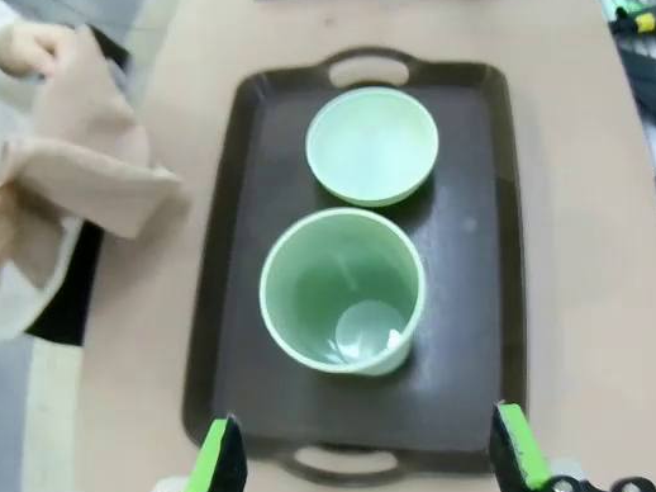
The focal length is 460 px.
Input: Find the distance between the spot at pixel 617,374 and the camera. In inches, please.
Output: 13.1 inches.
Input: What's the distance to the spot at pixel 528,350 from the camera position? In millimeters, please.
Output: 332 millimeters from the camera.
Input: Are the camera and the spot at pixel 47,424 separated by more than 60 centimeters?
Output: Yes
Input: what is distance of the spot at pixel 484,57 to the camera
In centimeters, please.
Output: Roughly 47.1 centimeters from the viewpoint.
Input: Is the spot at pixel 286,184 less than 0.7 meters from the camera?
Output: Yes
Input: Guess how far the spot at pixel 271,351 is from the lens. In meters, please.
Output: Around 0.396 meters.
